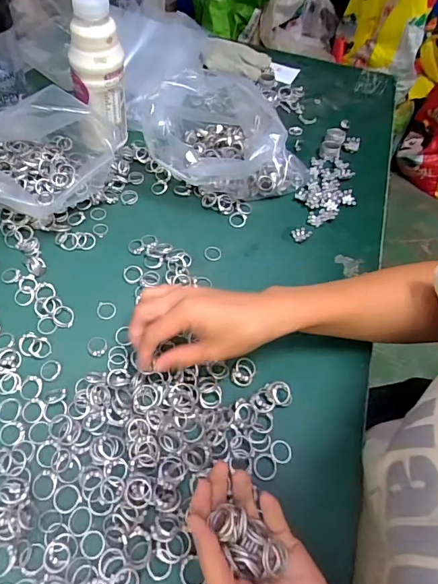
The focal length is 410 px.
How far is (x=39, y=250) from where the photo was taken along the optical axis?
45.8 cm

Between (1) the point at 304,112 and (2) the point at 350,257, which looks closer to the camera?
(2) the point at 350,257

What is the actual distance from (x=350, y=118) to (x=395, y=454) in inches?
21.79

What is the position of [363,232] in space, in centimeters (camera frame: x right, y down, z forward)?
(18.1, -7.8, 54.9)

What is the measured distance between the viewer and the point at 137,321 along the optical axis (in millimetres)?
362

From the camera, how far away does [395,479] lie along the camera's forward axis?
283mm

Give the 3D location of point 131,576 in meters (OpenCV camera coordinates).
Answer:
(-0.068, 0.212, 0.322)

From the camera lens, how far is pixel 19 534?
32.0 cm

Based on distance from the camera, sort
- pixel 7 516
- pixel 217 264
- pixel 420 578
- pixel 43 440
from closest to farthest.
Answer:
pixel 420 578, pixel 7 516, pixel 43 440, pixel 217 264

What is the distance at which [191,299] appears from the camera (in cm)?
34.1

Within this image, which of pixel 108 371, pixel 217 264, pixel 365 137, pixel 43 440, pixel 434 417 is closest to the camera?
pixel 434 417

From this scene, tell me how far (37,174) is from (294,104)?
44.5 cm

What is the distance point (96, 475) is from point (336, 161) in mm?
511

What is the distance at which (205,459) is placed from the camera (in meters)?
0.370

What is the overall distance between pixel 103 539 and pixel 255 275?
0.297 metres

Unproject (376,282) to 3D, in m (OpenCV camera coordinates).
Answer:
(0.145, -0.011, 0.410)

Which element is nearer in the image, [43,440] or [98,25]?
[43,440]

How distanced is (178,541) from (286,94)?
659 mm

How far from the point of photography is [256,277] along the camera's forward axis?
0.491 m

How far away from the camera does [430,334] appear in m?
0.431

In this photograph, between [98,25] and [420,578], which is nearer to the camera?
[420,578]

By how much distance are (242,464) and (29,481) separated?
0.589 feet

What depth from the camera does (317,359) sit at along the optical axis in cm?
43.9
